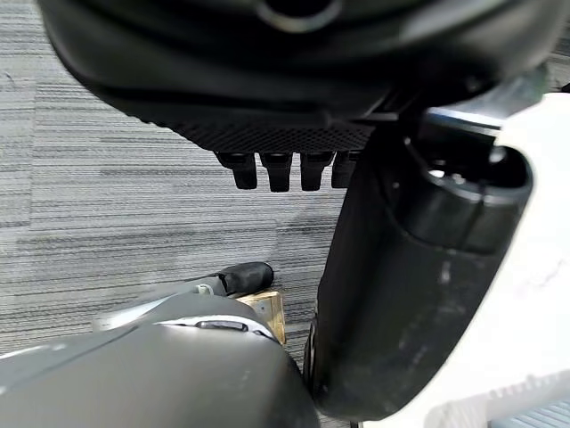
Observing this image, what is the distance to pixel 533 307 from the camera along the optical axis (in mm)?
295

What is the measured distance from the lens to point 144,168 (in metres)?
0.595

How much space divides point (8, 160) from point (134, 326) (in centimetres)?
68.7

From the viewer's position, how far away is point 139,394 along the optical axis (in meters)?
0.105

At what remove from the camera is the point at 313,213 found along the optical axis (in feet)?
2.160

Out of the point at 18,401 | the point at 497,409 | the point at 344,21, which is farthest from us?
the point at 497,409

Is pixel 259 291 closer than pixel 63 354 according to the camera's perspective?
No

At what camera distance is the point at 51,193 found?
21.67 inches

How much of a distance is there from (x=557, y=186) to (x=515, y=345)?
205mm

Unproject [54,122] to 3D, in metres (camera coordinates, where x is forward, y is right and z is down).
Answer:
(0.573, -0.526, -0.219)

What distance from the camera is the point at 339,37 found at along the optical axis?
1.73 inches

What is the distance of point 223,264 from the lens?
1.950 feet

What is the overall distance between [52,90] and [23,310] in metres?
0.466

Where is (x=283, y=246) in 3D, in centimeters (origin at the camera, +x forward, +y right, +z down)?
(62.8, -3.6, 5.1)

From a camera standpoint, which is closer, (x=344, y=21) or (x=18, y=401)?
(x=344, y=21)

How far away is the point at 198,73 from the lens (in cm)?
4.9

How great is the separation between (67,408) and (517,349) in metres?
0.367

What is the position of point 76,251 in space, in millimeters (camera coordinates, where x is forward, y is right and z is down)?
(543, -452, 55)

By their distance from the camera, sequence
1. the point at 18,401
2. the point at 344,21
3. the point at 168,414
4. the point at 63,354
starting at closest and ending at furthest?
the point at 344,21 < the point at 168,414 < the point at 18,401 < the point at 63,354

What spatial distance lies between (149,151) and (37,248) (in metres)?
0.290

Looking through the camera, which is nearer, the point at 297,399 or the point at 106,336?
the point at 297,399

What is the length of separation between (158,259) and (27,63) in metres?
0.530

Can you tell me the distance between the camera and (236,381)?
7.9cm
